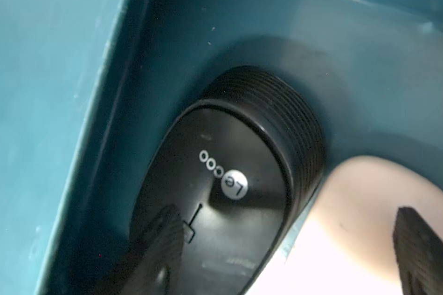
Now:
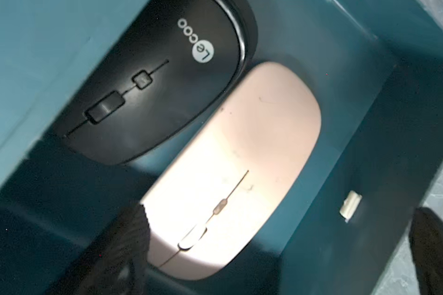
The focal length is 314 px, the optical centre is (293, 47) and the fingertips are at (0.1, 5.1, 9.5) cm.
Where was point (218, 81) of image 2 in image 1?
[268, 217]
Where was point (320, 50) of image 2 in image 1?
[437, 111]
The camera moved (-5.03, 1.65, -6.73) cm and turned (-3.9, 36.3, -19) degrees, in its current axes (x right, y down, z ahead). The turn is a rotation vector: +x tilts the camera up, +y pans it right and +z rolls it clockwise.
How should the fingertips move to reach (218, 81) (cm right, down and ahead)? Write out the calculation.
Match in image 1: (268, 217)
Lens distortion: small
Corrected for the turn = (268, 217) rotated by (3.9, -36.3, 19) degrees = (-50, 186)
Shift in x = -50 - 218 = -268 px
Pixels from centre = -50 - 293 = -343 px
Depth = (focal length * move right - pixels from centre * move ahead) / shift = (314 * (-5.03) - (-343) * (-6.73)) / (-268) = (-1579.42 - 2308.39) / (-268) = -3887.81 / (-268) = 14.5 cm
Right of the camera = (x - centre x) * depth / focal length = (218 - 293) * 14.5 / 314 = -3.5 cm
Down from the camera = (y - centre y) * depth / focal length = (81 - 47) * 14.5 / 314 = 1.6 cm
Offset = (right, down, depth) - fingertips = (-3.5, 1.6, 14.5) - (0.1, 5.1, 9.5) = (-3.6, -3.5, 5.0) cm
Is that point where the fingertips would close? no
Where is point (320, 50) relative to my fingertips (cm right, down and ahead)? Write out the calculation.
Match in image 1: (437, 111)
Lens distortion: small
Corrected for the turn = (437, 111) rotated by (3.9, -36.3, 19) degrees = (208, 94)
Shift in x = 208 - 320 = -112 px
Pixels from centre = 208 - 293 = -85 px
Depth = (focal length * move right - pixels from centre * move ahead) / shift = (314 * (-5.03) - (-85) * (-6.73)) / (-112) = (-1579.42 - 572.05) / (-112) = -2151.47 / (-112) = 19.2 cm
Right of the camera = (x - centre x) * depth / focal length = (320 - 293) * 19.2 / 314 = 1.7 cm
Down from the camera = (y - centre y) * depth / focal length = (50 - 47) * 19.2 / 314 = 0.2 cm
Offset = (right, down, depth) - fingertips = (1.7, 0.2, 19.2) - (0.1, 5.1, 9.5) = (1.6, -4.9, 9.7) cm
Is that point where the fingertips would close? no
